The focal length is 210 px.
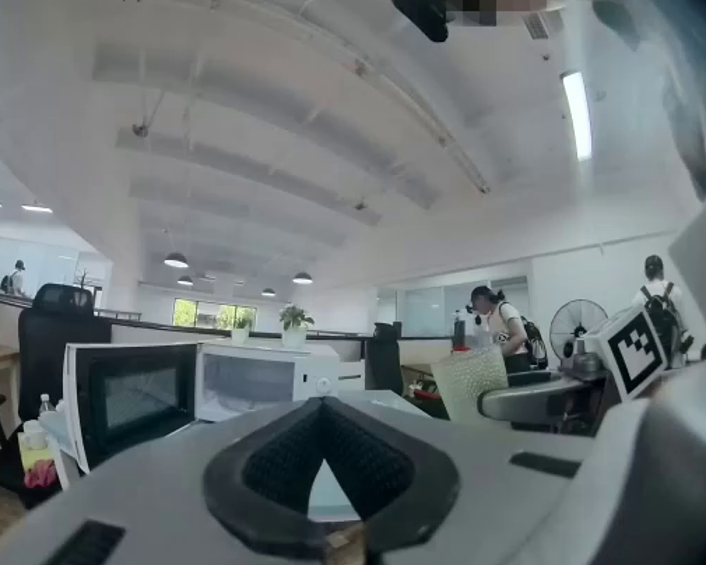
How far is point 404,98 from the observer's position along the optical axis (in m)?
1.885

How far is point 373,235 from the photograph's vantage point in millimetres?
4952

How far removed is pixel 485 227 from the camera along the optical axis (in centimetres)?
332.6

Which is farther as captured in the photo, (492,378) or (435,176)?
(435,176)

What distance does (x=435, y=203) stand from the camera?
4.014 meters

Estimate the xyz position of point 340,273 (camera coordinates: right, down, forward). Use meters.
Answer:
(-0.324, -0.240, 5.524)

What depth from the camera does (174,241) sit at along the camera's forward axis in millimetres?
4508

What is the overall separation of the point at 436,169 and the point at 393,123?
1155 mm

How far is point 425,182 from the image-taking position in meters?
3.510

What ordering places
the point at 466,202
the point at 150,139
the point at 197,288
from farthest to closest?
1. the point at 197,288
2. the point at 466,202
3. the point at 150,139

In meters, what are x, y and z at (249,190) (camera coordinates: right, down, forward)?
(-2.016, -1.866, 3.698)

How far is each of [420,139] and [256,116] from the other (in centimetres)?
220.1

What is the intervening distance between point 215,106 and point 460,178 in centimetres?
383.4

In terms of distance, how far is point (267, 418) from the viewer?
75 mm

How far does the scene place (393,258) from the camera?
14.930 ft

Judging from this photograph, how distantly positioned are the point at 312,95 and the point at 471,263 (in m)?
3.418

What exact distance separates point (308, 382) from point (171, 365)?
1.215 ft

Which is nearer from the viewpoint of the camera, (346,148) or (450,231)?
(346,148)

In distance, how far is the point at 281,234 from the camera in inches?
198.48

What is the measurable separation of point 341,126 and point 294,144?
0.803 meters

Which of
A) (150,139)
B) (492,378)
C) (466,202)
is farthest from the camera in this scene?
(466,202)

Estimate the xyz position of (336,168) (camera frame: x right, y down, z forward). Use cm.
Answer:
(-24.2, -194.0, 333.6)

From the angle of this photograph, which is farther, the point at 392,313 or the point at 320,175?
the point at 392,313
